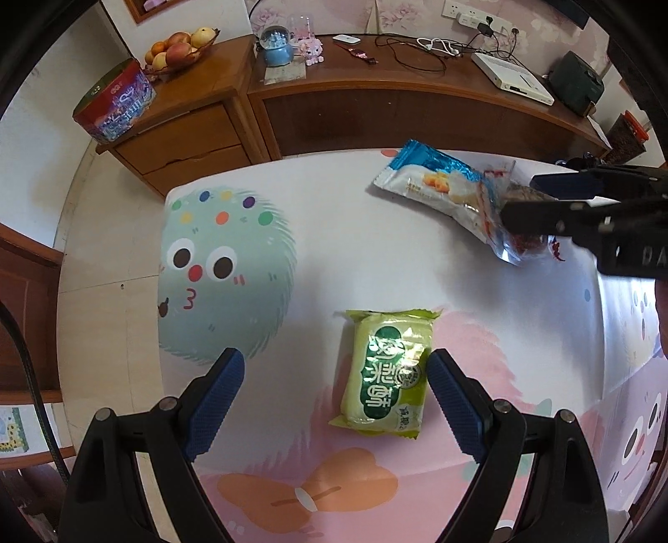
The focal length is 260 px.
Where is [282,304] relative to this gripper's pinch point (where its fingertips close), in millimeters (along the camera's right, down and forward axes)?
(-27, -23, 6)

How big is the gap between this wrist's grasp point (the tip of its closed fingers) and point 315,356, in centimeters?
0.9

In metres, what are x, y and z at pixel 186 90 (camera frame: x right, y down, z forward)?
(-0.378, -0.498, 0.443)

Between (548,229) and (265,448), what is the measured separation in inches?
7.50

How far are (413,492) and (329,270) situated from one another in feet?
0.475

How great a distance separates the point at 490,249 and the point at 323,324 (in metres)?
0.113

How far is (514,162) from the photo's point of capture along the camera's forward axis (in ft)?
0.507

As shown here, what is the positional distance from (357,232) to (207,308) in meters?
0.098

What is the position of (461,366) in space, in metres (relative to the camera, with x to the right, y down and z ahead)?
(0.073, 0.047, 0.126)

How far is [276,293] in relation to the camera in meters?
0.138

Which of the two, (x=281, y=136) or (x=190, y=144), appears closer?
(x=190, y=144)

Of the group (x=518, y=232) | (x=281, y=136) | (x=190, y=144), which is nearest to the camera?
(x=518, y=232)

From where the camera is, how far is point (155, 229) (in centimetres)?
88.2

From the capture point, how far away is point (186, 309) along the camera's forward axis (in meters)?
0.138

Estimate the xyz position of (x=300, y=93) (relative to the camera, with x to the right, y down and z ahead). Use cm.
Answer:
(-9.5, -56.2, 60.8)

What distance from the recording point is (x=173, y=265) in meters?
0.145

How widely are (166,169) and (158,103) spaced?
0.860 ft

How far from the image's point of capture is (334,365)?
0.424 ft

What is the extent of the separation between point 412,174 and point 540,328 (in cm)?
13.0

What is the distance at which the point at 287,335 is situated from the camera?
133 mm

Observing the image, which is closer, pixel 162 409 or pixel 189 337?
pixel 162 409

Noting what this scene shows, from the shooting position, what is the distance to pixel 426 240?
14.1cm

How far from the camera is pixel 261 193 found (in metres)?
0.152

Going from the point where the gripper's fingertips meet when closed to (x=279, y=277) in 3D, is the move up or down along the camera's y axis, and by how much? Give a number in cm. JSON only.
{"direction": "up", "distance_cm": 3.8}

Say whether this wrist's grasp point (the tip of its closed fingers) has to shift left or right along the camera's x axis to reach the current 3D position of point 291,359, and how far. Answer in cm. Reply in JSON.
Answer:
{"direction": "left", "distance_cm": 2.1}

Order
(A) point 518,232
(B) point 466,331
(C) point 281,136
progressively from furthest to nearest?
(C) point 281,136 > (B) point 466,331 > (A) point 518,232

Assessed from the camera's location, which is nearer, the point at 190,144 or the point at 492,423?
the point at 492,423
